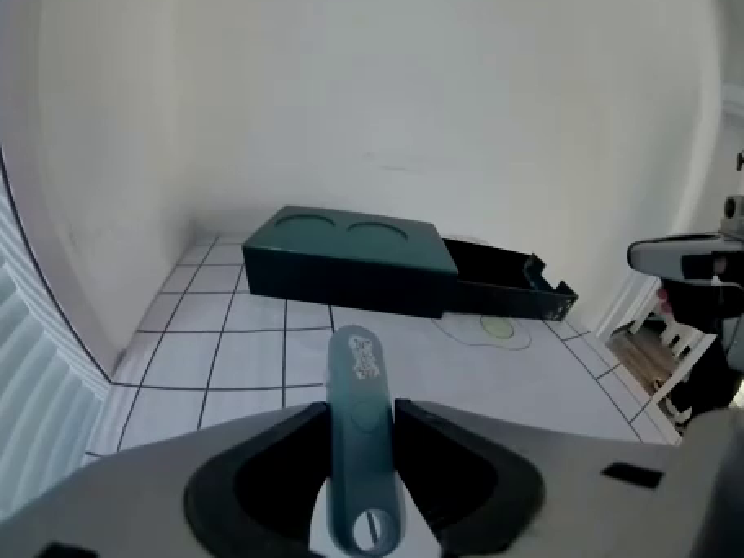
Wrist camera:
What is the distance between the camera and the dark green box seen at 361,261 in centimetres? 25.4 centimetres.
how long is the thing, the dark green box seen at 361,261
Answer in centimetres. 23.4 centimetres.
